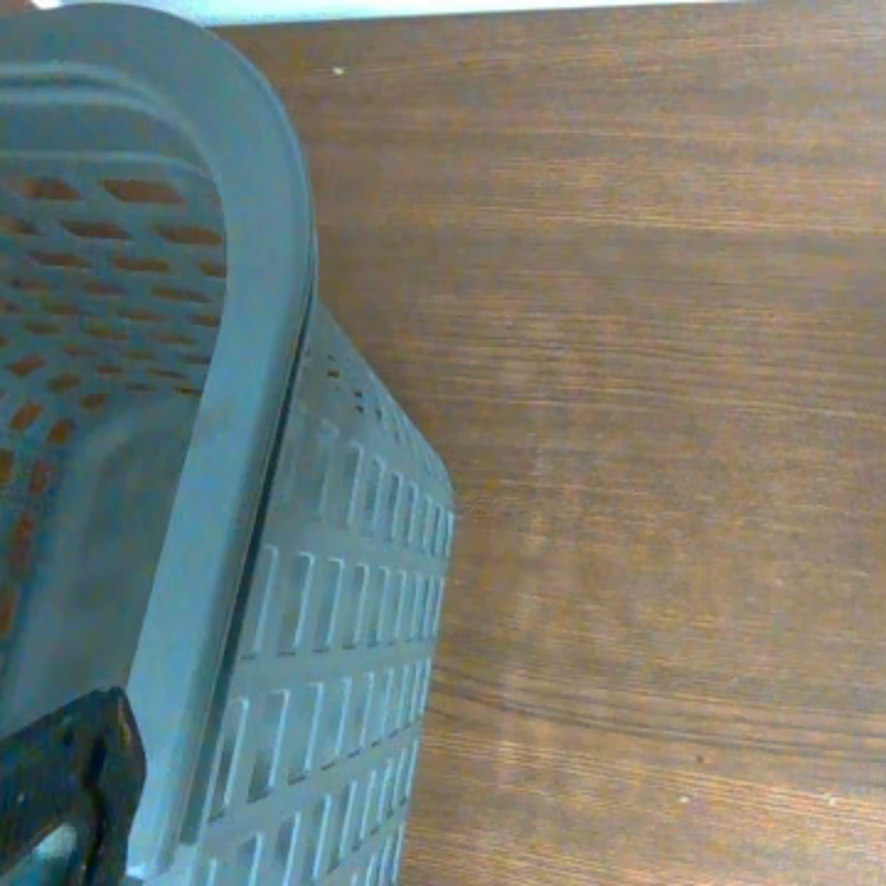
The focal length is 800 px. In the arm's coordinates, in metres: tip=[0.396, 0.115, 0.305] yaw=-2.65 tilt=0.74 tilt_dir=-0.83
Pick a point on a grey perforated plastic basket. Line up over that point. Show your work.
Grey perforated plastic basket: at (102, 481)
Spot straight below the gripper: (671, 673)
Offset right in the image ≈ -0.316 m
Offset up in the image ≈ 0.100 m
Image right, in the arm's axes = (cos(yaw), sin(yaw)) = (cos(-2.65), sin(-2.65)) = (-0.882, -0.472)
Image up, in the arm's axes = (-sin(yaw), cos(yaw)) = (0.472, -0.882)
Move = offset right × image right + offset up × image up = -0.316 × (-0.882, -0.472) + 0.100 × (0.472, -0.882) = (0.326, 0.061) m
Goal = tip + move = (0.396, 0.115) + (0.326, 0.061) = (0.722, 0.176) m
Distance to move = √(0.326² + 0.061²) = 0.332 m
Lined up to begin with (within 0.02 m)? 0.332 ≥ 0.02, so no
